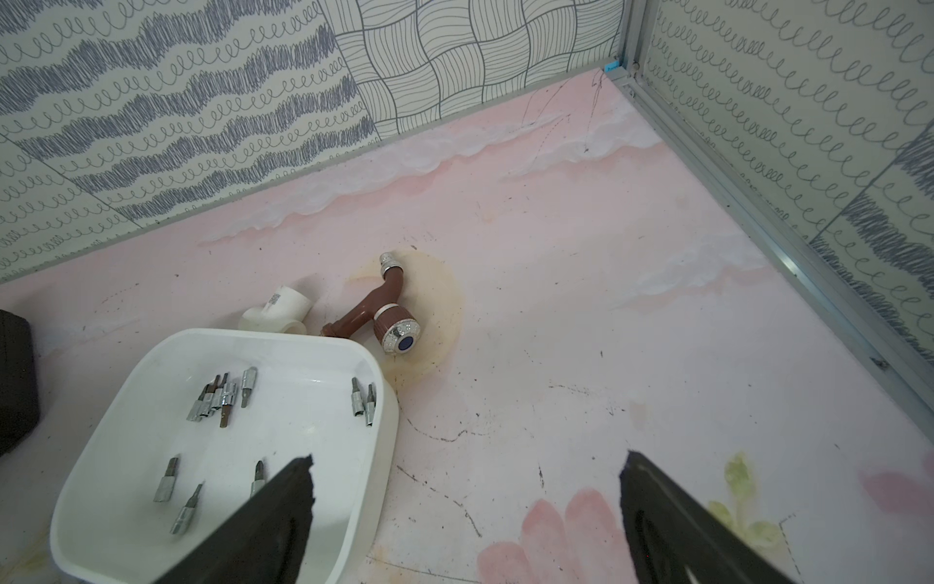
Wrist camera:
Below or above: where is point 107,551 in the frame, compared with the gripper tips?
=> In the frame, point 107,551 is below the gripper tips.
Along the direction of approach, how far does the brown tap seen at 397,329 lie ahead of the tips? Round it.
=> 18cm from the fingertips.
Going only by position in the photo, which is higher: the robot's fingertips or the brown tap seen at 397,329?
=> The brown tap seen at 397,329 is higher in the photo.
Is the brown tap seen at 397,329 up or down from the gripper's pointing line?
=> You'd move down.
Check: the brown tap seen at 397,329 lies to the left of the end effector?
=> yep
